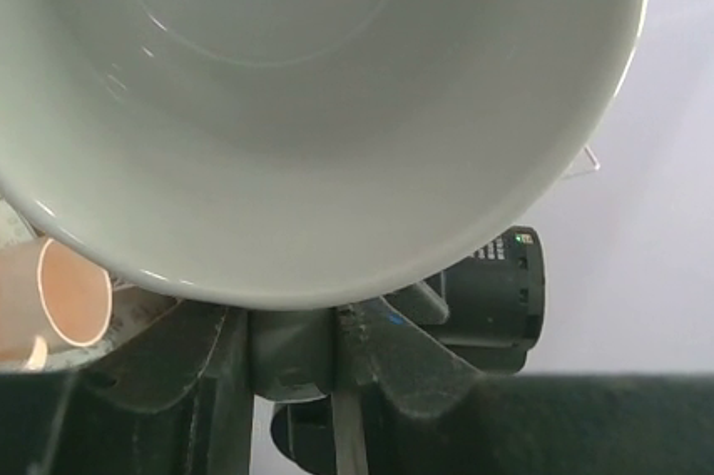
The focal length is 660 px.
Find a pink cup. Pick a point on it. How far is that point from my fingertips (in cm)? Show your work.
Where the fingertips would meet: pixel (293, 262), depth ≈ 14.9 cm
Pink cup: pixel (29, 296), depth ≈ 45.1 cm
Ahead = object depth − fingertip depth = 45.1 − 14.9 = 30.2 cm
Right of the fingertips ≈ -18.6 cm
Down from the fingertips ≈ 6.0 cm
Total distance = √(ahead² + right² + down²) = √(30.2² + (-18.6)² + 6.0²) = 36.0 cm
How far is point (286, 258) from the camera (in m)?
0.096
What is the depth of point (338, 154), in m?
0.114
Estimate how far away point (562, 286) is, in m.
0.759
